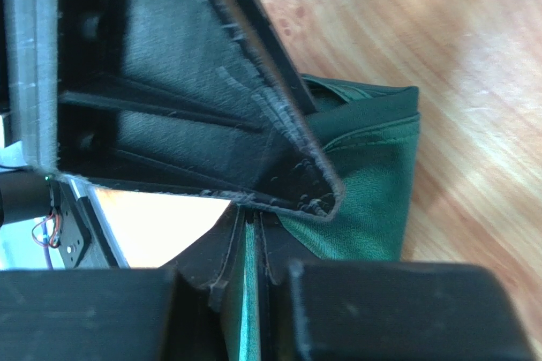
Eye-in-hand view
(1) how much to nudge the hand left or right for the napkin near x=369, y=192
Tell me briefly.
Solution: Something like 5.2cm right.
